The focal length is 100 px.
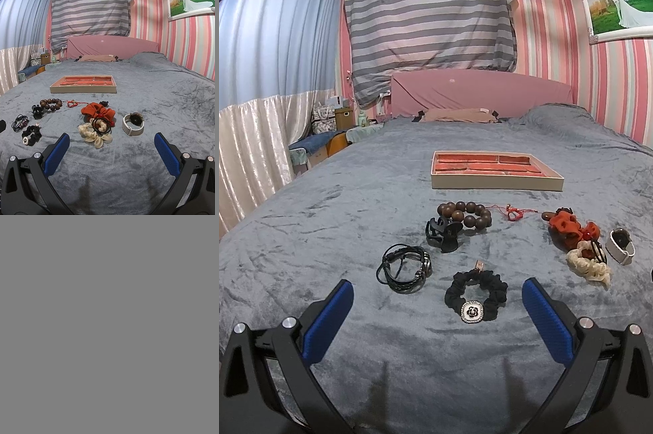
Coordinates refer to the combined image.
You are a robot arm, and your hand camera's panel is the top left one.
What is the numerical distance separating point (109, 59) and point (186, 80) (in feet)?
4.853

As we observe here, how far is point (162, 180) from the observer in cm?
14.0

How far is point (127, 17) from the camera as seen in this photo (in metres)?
1.461

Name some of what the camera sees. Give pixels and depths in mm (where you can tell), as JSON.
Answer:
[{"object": "tray", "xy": [83, 90], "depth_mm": 458}, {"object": "pink headboard", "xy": [111, 45], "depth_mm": 1809}, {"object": "cream scrunchie", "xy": [93, 134], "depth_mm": 221}, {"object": "orange scrunchie", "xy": [98, 111]}, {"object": "white-strapped watch", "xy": [133, 124], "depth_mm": 303}]

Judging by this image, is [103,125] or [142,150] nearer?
[142,150]

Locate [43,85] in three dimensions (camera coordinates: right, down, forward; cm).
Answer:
(-42.9, -14.7, 57.6)

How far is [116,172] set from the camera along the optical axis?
0.541 feet

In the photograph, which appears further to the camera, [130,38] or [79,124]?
[130,38]

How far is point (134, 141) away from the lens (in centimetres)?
23.7

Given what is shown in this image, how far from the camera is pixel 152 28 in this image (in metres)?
1.638

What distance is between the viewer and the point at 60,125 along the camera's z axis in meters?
0.265

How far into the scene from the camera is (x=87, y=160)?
7.17 inches

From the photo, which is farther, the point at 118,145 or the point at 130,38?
the point at 130,38

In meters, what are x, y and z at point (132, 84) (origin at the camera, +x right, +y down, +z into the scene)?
(0.156, -0.147, 0.623)

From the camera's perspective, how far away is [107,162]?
0.606 feet

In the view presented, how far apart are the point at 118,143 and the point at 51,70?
1.132 meters

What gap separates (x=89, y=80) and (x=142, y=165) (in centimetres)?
59.2

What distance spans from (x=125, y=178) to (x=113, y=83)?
476mm
